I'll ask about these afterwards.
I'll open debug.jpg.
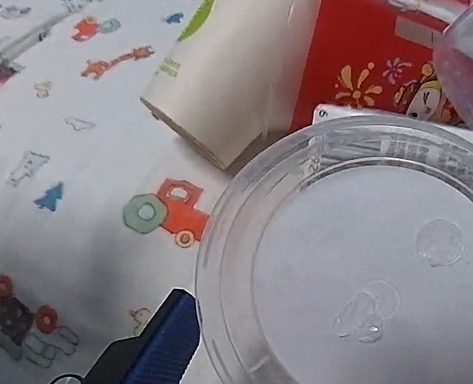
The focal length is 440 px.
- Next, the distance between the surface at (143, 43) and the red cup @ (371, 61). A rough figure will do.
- Approx. 20 cm.
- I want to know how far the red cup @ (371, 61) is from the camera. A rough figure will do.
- Approx. 17 cm.
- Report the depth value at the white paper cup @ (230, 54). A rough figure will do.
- Approx. 18 cm.
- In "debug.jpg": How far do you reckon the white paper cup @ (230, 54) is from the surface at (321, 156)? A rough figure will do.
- Approx. 8 cm.
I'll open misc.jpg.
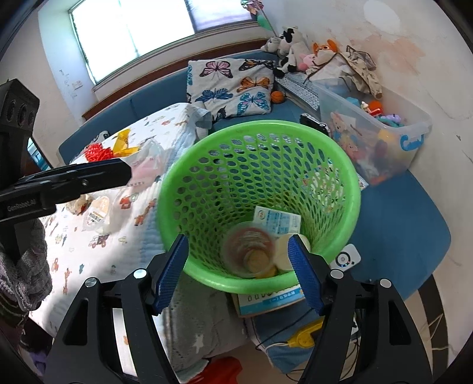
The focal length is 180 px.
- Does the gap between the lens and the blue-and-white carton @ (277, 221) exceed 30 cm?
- Yes.
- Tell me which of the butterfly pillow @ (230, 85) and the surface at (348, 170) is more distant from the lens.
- The butterfly pillow @ (230, 85).
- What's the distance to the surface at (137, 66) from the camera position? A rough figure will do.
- Approx. 141 cm.
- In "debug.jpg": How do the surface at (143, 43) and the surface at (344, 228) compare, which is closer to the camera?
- The surface at (344, 228).
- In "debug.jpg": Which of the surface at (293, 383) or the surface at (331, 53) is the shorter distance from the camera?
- The surface at (293, 383).
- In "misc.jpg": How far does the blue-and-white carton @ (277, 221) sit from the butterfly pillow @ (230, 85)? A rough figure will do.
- Approx. 98 cm.
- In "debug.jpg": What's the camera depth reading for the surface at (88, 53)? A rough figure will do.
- Approx. 31 cm.
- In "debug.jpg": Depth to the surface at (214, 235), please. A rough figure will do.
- Approx. 12 cm.
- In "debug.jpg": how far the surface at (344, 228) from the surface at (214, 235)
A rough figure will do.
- Approx. 3 cm.
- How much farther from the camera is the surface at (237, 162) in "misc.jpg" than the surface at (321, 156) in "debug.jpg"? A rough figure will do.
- 24 cm.
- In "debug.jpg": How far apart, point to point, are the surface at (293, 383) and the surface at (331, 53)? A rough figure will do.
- Approx. 12 cm.
